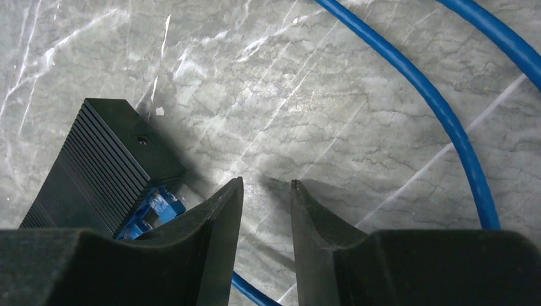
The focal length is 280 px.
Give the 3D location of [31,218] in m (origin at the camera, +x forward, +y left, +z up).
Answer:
(0.190, 0.170, -0.046)

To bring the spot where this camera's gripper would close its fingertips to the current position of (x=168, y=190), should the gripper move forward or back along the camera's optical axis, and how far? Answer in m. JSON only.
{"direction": "forward", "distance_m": 0.037}

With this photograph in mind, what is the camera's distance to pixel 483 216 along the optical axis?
11.7 centimetres

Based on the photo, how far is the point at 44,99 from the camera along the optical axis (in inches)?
8.98

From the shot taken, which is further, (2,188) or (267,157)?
(2,188)

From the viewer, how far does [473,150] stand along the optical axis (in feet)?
0.386

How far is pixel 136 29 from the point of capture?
0.185 metres

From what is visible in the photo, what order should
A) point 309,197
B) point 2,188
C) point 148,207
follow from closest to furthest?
point 309,197 → point 148,207 → point 2,188

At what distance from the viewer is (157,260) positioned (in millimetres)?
47

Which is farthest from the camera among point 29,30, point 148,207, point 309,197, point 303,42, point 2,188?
point 2,188

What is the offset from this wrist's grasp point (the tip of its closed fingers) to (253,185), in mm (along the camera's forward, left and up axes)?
(16, 7, -1)

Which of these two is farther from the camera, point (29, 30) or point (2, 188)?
point (2, 188)

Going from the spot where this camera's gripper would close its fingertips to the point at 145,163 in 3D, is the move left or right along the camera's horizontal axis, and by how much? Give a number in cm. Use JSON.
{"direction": "left", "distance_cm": 6.6}

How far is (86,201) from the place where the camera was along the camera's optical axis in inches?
6.63

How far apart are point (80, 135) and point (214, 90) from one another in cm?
8.4

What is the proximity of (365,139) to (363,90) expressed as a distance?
24 millimetres

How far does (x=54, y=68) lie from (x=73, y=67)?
22 millimetres

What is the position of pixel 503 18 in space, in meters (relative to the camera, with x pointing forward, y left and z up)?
(0.115, -0.095, 0.056)

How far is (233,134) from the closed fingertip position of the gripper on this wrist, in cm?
3.9

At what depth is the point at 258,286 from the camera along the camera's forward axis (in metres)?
0.171

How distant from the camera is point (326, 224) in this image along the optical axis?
0.085 m

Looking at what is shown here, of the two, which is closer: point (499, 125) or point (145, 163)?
point (499, 125)

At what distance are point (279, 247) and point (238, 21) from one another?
0.436 feet

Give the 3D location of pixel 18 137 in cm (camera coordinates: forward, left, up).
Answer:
(24.7, 23.2, 1.3)

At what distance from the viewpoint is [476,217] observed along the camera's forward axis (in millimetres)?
125

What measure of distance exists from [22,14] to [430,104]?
0.311 meters

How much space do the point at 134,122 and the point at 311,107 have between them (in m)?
0.107
